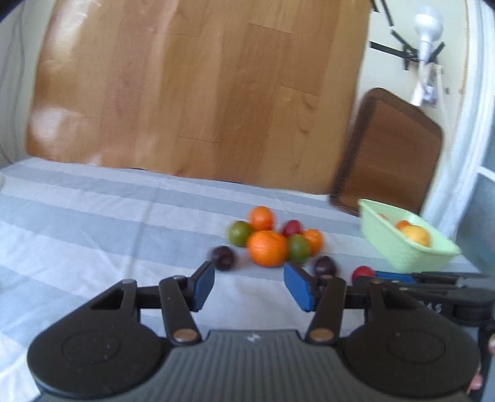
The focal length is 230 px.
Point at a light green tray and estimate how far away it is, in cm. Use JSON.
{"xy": [408, 256], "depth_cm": 26.4}
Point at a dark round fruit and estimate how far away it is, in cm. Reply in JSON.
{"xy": [224, 258], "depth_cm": 20.8}
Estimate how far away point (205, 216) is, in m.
0.303
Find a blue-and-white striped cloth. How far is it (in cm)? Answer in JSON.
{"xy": [79, 229], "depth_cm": 19.9}
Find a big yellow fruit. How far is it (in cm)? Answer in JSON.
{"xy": [418, 235], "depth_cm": 27.8}
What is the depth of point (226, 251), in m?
0.212
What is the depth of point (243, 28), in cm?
34.7
